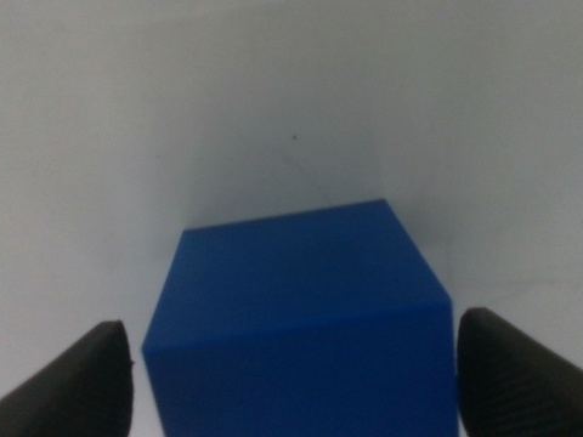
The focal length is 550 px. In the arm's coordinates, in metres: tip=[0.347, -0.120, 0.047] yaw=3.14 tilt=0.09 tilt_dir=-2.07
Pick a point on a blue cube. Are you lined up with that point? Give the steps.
Blue cube: at (300, 317)
Where the gripper would land: (305, 353)
Gap right in the image ~ -0.002 m
Gap up in the image ~ 0.020 m
Image right, in the arm's axes = (cos(yaw), sin(yaw)) = (cos(3.14), sin(3.14)) = (-1.000, 0.002)
Image up, in the arm's axes = (-sin(yaw), cos(yaw)) = (-0.002, -1.000)
Move = gap right * image right + gap up * image up = -0.002 * (-1.000, 0.002) + 0.020 * (-0.002, -1.000) = (0.002, -0.020) m
New position = tip + move = (0.347, -0.120) + (0.002, -0.020) = (0.349, -0.140) m
Length of the move = sqrt(0.002**2 + (-0.020)**2) = 0.02010 m
Lined up (within 0.02 m)? 0.02010 >= 0.02, so no
